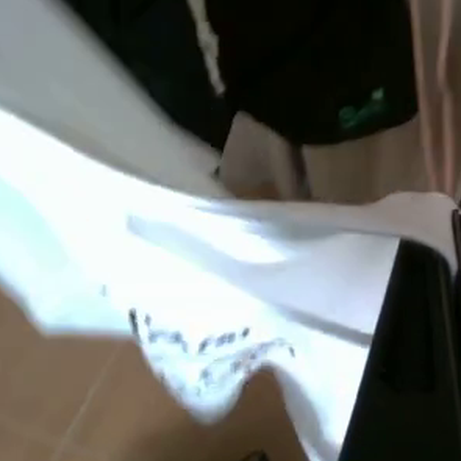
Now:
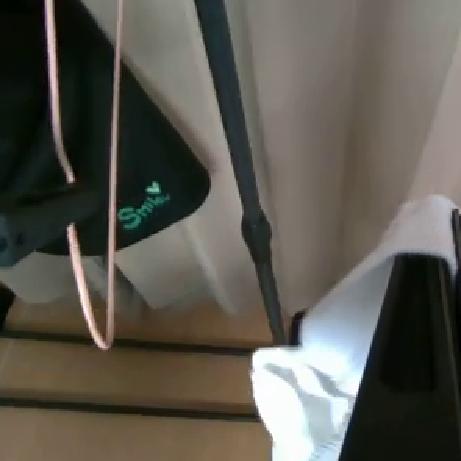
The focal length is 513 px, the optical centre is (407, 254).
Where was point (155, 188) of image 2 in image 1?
[379, 94]
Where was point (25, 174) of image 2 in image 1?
[289, 56]
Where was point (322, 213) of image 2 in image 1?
out of view
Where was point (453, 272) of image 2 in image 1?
on the gripper
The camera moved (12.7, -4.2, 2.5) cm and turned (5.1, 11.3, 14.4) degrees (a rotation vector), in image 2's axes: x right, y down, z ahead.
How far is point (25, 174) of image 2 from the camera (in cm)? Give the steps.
Match in image 1: (289, 56)
Lens distortion: too large to triangulate
Estimated depth ≈ 60.8 cm
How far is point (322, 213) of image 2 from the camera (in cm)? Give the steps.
Match in image 1: out of view, so can't triangulate
Estimated depth ≈ 101.0 cm
